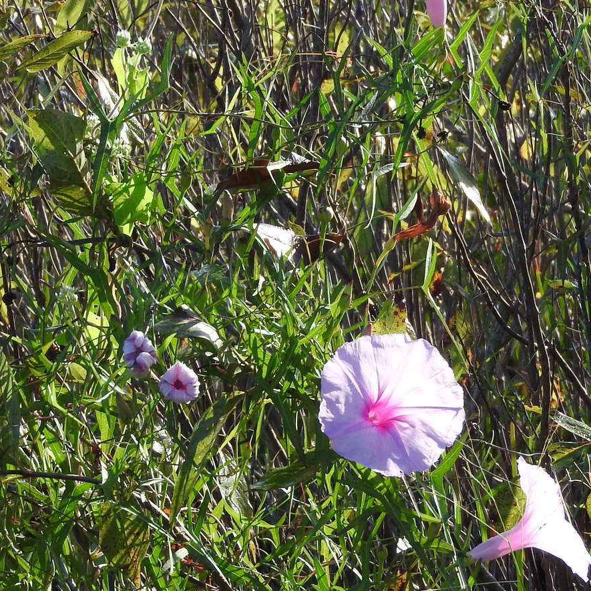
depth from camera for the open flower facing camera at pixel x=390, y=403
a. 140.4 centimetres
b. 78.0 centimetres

b. 78.0 centimetres

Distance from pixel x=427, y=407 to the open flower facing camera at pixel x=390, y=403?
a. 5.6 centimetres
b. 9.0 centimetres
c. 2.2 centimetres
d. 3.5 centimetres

c. 2.2 centimetres

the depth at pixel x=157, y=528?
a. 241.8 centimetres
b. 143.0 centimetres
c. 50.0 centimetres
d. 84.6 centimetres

d. 84.6 centimetres

